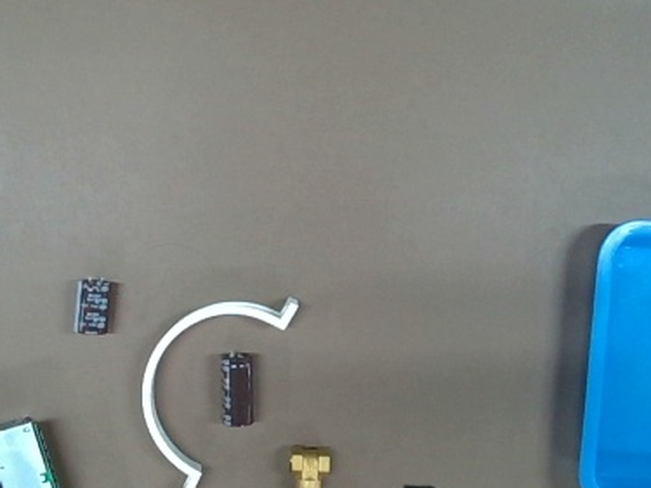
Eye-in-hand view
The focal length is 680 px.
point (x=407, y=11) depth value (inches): 24.7
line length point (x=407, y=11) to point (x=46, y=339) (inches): 17.4
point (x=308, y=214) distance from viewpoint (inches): 24.2
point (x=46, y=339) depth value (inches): 22.9
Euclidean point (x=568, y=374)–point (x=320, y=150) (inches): 12.2
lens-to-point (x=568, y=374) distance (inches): 25.6
